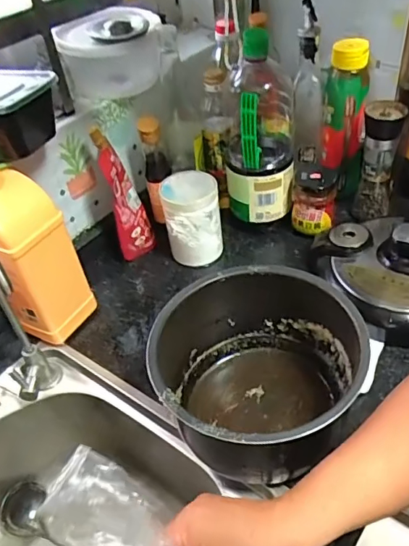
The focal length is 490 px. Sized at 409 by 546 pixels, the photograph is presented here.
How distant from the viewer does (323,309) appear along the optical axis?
0.55 m

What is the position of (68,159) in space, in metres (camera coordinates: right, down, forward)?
(-0.191, -0.158, 0.724)

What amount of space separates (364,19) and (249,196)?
1.151 ft

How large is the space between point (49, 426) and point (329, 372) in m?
0.39

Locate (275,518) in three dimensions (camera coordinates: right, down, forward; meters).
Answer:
(0.048, 0.166, 0.320)

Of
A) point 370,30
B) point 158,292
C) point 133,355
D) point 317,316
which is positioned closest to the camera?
point 317,316

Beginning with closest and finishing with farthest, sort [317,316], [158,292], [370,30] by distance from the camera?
[317,316] → [158,292] → [370,30]

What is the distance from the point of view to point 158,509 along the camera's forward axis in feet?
2.26

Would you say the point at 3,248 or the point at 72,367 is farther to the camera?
the point at 72,367

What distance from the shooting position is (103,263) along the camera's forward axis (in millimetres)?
797

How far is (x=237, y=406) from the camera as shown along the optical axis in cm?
57.2

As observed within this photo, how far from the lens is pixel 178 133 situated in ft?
2.69

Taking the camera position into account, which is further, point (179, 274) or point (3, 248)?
point (179, 274)

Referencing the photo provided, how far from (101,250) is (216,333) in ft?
0.92

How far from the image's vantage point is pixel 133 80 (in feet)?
2.54

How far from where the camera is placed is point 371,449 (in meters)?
0.32

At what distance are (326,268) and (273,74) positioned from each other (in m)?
0.28

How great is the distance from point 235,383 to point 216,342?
5.8 centimetres

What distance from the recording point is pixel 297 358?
0.62 m

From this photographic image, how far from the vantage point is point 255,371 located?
606mm

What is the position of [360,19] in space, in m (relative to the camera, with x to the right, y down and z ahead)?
(0.253, -0.409, 0.811)

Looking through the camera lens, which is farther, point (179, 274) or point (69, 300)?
point (179, 274)

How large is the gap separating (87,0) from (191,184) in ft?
0.89
